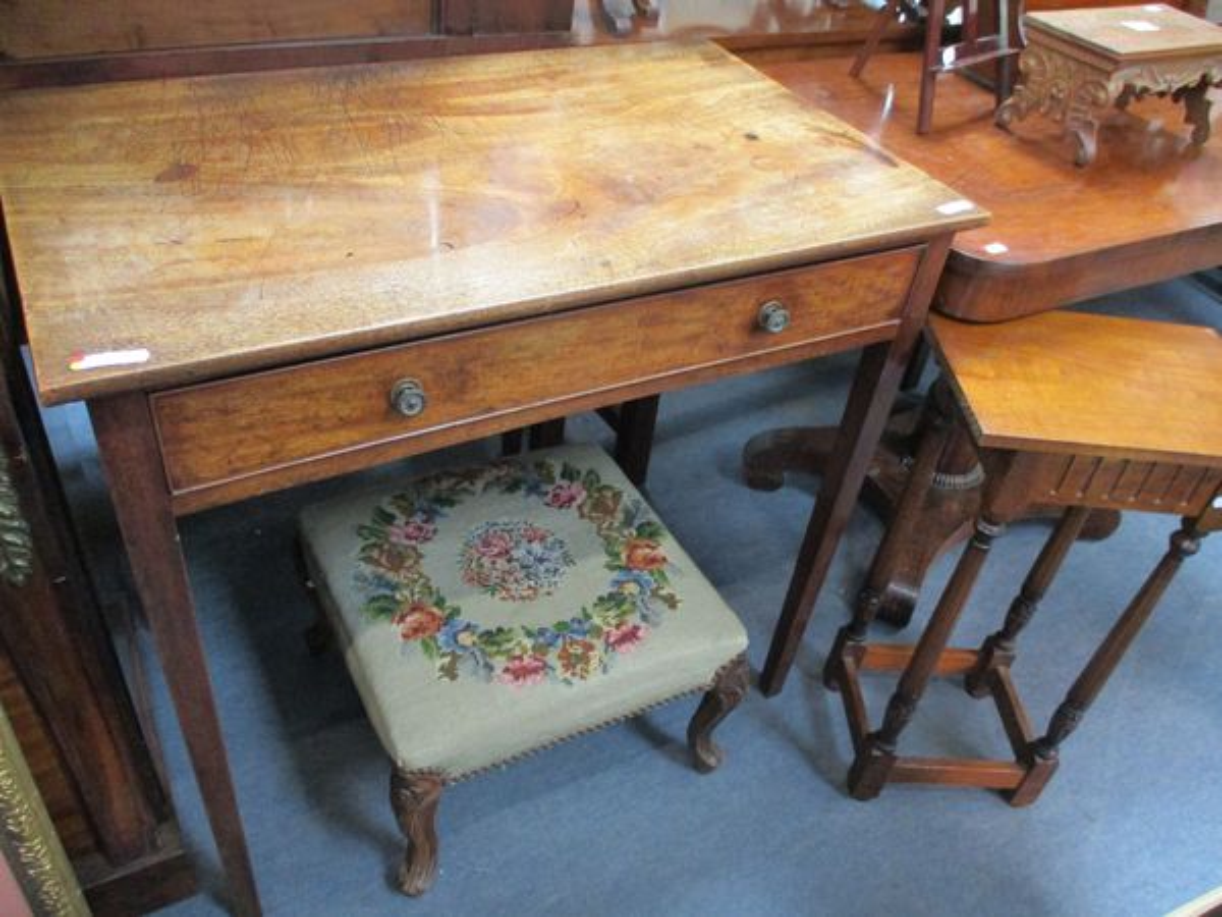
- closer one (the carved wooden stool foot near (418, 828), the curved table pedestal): the carved wooden stool foot
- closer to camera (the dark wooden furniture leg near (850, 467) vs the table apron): the table apron
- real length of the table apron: 0.71 metres
